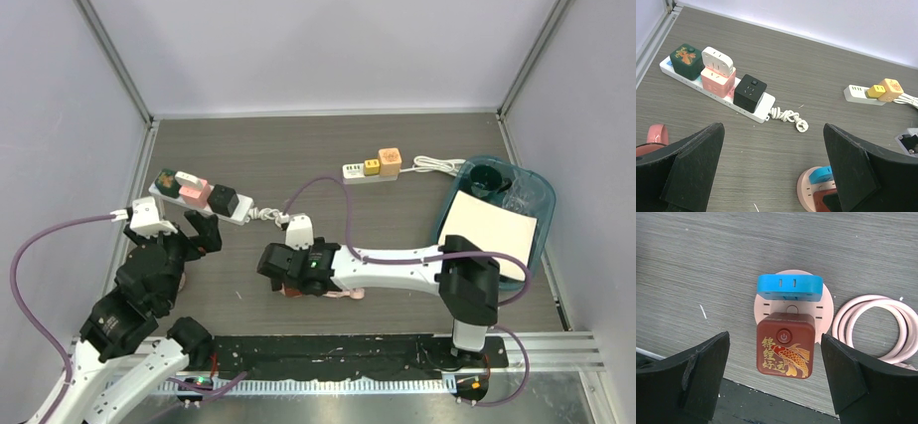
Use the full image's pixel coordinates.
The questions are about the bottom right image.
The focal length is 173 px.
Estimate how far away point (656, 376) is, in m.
0.06
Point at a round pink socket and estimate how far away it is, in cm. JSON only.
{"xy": [826, 302], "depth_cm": 20.4}
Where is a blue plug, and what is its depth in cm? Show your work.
Location: (789, 288)
Opposite edges: (756, 286), (822, 288)
Span in the image = √((822 - 756)² + (288 - 286)²) = 66 px
Physical span ≈ 6.1 cm
Depth = focal length × physical span / span in the image = 173 × 6.1 / 66 = 16.0 cm
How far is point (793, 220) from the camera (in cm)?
22.4
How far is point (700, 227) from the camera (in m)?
0.25
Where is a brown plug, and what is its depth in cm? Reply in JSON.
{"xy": [786, 344], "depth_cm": 16.2}
